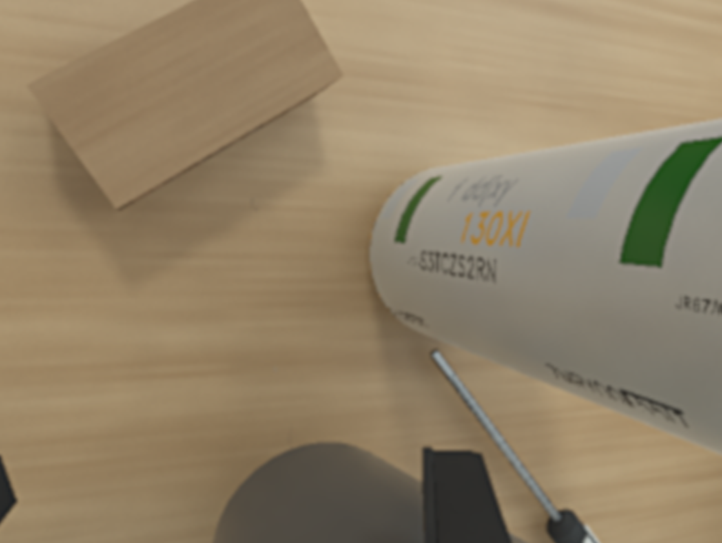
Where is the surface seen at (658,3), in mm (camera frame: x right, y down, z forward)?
(107, -96, 220)

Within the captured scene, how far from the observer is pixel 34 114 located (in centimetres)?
16.1

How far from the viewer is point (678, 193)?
0.081m

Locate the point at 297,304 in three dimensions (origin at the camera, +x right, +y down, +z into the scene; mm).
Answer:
(-18, 10, 186)

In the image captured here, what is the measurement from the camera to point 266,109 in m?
0.150

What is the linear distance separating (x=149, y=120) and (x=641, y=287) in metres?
0.109

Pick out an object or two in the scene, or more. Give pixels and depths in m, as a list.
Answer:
- block [189, 83]: 0.144 m
- can [720, 280]: 0.071 m
- screwdriver [557, 521]: 0.213 m

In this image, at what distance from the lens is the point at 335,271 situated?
18.9 centimetres

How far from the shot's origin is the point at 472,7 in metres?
0.197

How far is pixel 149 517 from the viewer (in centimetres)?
17.7

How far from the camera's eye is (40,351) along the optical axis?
166 millimetres

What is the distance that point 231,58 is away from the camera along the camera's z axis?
0.147 meters

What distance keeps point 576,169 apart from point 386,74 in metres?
0.096
